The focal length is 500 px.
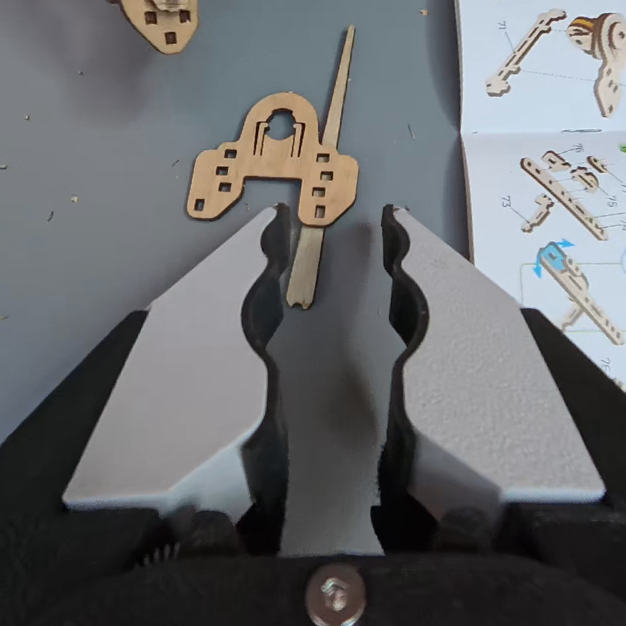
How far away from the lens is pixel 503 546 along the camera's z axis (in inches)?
2.71

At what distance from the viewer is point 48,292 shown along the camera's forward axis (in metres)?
0.171

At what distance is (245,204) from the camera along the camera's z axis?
0.168m

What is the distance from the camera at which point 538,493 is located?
6.5cm

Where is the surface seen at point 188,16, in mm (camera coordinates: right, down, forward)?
(-35, -86, 135)

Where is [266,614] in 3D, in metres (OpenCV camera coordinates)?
(-0.004, 0.029, 0.054)

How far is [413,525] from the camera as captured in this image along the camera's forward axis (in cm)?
15.0

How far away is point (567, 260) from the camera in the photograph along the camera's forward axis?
0.149 meters

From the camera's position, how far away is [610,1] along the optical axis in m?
0.151

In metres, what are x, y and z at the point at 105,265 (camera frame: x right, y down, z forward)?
(-0.068, -0.018, 0.170)

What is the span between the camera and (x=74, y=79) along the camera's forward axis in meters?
0.180

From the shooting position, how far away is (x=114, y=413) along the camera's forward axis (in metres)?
0.079
